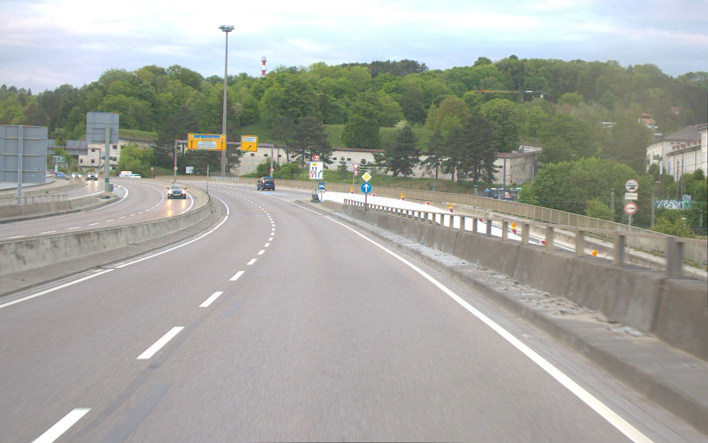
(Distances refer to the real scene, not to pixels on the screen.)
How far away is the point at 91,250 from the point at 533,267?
42.1 ft

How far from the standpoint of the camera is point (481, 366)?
11.8 m

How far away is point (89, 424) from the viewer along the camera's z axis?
28.2 ft

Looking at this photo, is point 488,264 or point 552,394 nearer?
point 552,394

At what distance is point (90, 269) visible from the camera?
84.9ft

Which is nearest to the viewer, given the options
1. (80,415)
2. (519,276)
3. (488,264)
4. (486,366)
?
(80,415)

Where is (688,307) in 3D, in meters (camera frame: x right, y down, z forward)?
(3.07, 0.82, 11.51)

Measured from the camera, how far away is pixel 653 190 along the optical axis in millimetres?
59681

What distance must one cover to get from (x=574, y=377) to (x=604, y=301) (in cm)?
428

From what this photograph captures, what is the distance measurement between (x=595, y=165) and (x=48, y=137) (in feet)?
115

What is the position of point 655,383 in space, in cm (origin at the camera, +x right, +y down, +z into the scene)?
(236, 128, 980)

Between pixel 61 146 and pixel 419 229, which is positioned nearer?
pixel 419 229

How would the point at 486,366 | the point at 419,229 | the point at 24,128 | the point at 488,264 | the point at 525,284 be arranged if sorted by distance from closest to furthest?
1. the point at 486,366
2. the point at 525,284
3. the point at 488,264
4. the point at 419,229
5. the point at 24,128

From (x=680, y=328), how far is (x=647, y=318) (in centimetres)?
128

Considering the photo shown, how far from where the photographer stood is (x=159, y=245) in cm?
3777

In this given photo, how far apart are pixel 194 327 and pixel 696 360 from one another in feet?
21.0

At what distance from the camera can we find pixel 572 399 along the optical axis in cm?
974

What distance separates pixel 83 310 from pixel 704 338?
9.16 meters

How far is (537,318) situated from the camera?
616 inches

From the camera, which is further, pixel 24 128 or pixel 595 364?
pixel 24 128

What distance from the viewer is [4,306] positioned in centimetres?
1765

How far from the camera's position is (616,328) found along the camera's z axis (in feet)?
44.2

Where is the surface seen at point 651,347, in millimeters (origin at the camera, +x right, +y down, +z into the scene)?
(2755, 1196, 11631)
